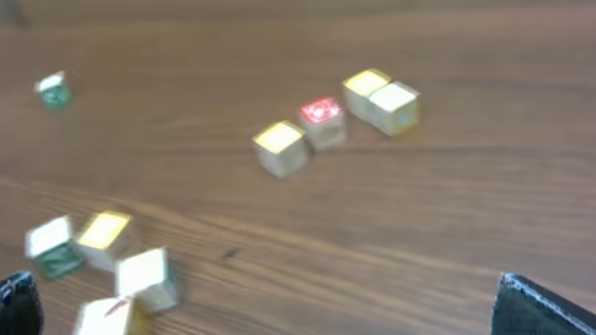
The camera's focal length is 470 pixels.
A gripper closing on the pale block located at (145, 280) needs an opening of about 1.5 in.
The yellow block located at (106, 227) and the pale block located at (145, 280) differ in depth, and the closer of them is the pale block.
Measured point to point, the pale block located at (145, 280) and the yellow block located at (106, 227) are 2.8 in apart.
